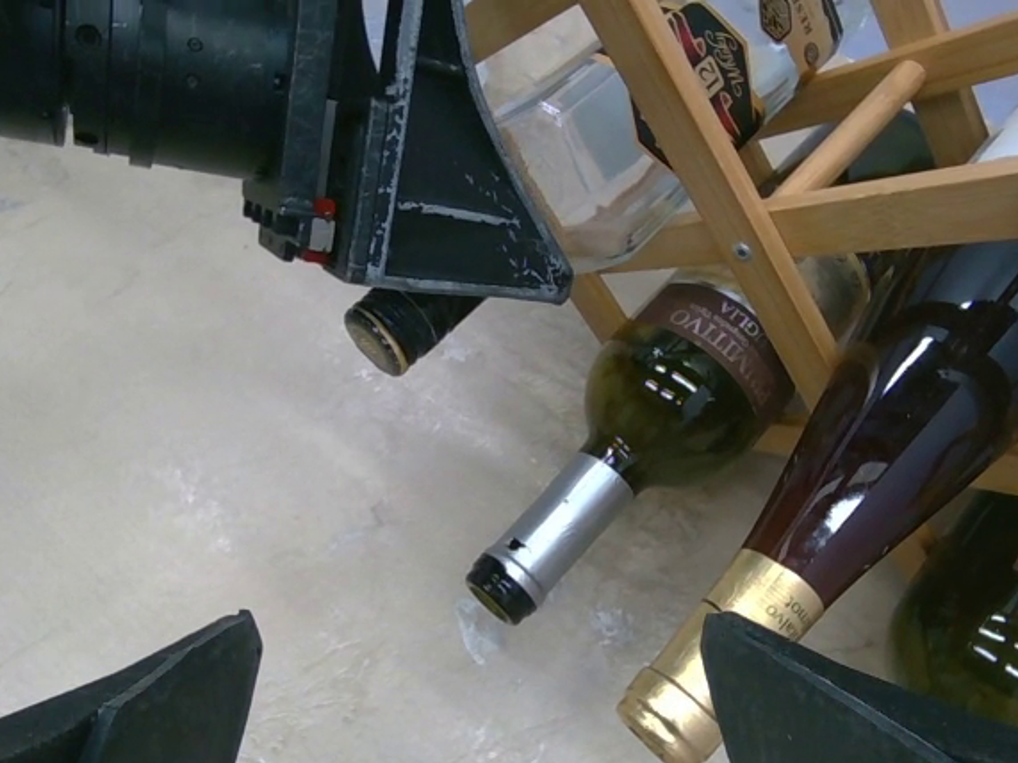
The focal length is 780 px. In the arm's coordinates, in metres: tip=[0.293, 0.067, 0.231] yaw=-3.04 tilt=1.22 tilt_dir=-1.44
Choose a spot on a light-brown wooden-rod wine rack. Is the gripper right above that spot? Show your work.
Light-brown wooden-rod wine rack: pixel (1015, 196)
Going straight down, the gripper lands at: (509, 752)
Error right in the image ≈ 0.134 m
Error up in the image ≈ 0.106 m
Image right, in the arm's axes = (cos(yaw), sin(yaw)) = (cos(-3.04), sin(-3.04)) = (-0.995, -0.101)
Image up, in the arm's axes = (-sin(yaw), cos(yaw)) = (0.101, -0.995)
Move = error right × image right + error up × image up = 0.134 × (-0.995, -0.101) + 0.106 × (0.101, -0.995) = (-0.123, -0.119) m
Goal = tip + move = (0.293, 0.067) + (-0.123, -0.119) = (0.170, -0.052) m
Distance to move = √((-0.123)² + (-0.119)²) = 0.171 m
Lined up (within 0.02 m)? 0.171 ≥ 0.02, so no
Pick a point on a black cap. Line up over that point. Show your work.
Black cap: pixel (496, 589)
Going straight down, the gripper lands at: (509, 752)
Error right in the image ≈ -0.001 m
Error up in the image ≈ 0.047 m
Image right, in the arm's axes = (cos(yaw), sin(yaw)) = (cos(-3.04), sin(-3.04)) = (-0.995, -0.101)
Image up, in the arm's axes = (-sin(yaw), cos(yaw)) = (0.101, -0.995)
Move = error right × image right + error up × image up = -0.001 × (-0.995, -0.101) + 0.047 × (0.101, -0.995) = (0.006, -0.047) m
Goal = tip + move = (0.293, 0.067) + (0.006, -0.047) = (0.299, 0.020) m
Distance to move = √(0.006² + (-0.047)²) = 0.047 m
Already lined up (within 0.02 m)? 0.047 ≥ 0.02, so no
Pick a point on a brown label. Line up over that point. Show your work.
Brown label: pixel (690, 307)
Going straight down, the gripper lands at: (509, 752)
Error right in the image ≈ 0.077 m
Error up in the image ≈ 0.151 m
Image right, in the arm's axes = (cos(yaw), sin(yaw)) = (cos(-3.04), sin(-3.04)) = (-0.995, -0.101)
Image up, in the arm's axes = (-sin(yaw), cos(yaw)) = (0.101, -0.995)
Move = error right × image right + error up × image up = 0.077 × (-0.995, -0.101) + 0.151 × (0.101, -0.995) = (-0.061, -0.158) m
Goal = tip + move = (0.293, 0.067) + (-0.061, -0.158) = (0.232, -0.091) m
Distance to move = √((-0.061)² + (-0.158)²) = 0.169 m
Already lined up (within 0.02 m)? 0.169 ≥ 0.02, so no
